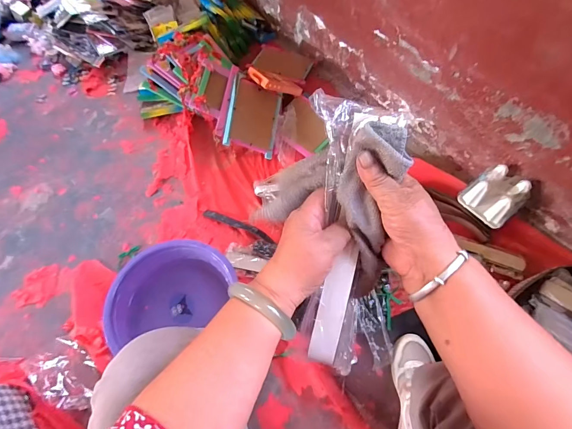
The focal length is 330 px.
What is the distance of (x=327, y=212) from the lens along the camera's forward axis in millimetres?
322

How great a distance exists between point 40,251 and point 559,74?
1296mm

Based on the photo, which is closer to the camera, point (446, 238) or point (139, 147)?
point (446, 238)

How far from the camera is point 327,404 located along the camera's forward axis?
0.72 metres

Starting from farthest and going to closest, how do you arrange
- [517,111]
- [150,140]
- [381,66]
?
[150,140] → [381,66] → [517,111]

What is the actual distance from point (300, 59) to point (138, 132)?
0.64 m

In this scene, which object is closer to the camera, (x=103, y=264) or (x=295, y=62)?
(x=103, y=264)

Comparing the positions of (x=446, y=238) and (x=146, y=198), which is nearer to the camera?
(x=446, y=238)

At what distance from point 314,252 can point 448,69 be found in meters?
0.75

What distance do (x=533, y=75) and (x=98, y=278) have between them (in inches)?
42.87

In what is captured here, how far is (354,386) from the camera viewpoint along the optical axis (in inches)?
28.63

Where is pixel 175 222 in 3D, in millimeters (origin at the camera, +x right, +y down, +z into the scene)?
(-312, 21, 943)

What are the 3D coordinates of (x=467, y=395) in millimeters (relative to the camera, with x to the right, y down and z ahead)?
(149, 148, 274)

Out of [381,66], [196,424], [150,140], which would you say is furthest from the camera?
[150,140]

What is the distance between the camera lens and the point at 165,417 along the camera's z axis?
0.25 m

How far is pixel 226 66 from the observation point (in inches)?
40.29

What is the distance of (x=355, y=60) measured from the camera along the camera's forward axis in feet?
3.50

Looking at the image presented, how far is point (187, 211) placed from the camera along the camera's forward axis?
3.140ft

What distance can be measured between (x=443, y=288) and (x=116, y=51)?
143.6 cm

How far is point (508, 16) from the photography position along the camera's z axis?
0.65 m

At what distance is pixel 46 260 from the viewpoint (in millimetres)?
916

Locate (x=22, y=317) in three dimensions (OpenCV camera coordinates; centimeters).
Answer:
(-67.4, 26.2, 85.1)

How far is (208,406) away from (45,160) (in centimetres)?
112.7
